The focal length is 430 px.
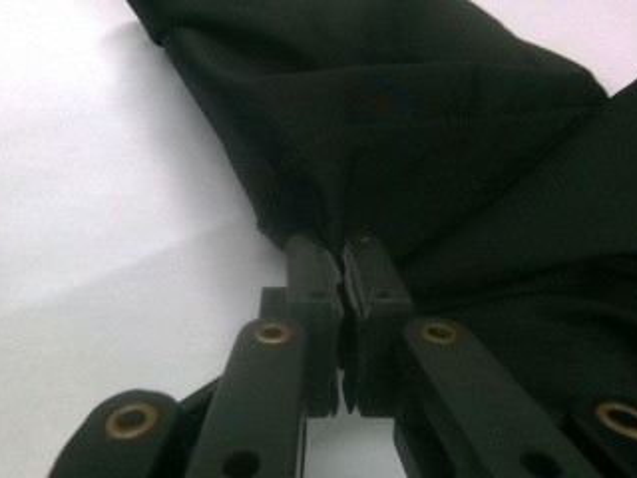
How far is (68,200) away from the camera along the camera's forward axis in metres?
0.119

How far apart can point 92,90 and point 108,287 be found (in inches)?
2.74

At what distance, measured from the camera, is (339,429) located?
113 mm

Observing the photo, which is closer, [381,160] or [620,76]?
[381,160]

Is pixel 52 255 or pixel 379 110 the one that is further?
pixel 379 110

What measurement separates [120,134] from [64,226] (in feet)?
0.116

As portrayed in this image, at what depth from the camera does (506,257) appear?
128 millimetres

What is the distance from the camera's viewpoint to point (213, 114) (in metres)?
0.123

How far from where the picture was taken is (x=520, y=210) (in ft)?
0.475

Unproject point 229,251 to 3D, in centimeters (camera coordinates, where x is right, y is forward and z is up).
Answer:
(-2.6, 12.6, -0.4)

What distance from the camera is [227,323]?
0.117 metres

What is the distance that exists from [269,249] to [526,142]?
106 millimetres

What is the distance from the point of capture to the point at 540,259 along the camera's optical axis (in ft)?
0.433

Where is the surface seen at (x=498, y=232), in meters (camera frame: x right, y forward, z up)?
(0.054, 0.135, 0.002)

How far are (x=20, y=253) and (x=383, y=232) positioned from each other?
0.097 m

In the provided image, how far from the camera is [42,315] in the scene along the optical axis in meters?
0.104

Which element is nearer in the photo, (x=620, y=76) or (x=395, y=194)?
(x=395, y=194)

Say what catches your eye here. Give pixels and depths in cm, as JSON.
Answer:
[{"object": "dark cloth", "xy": [464, 150], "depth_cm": 14.8}]
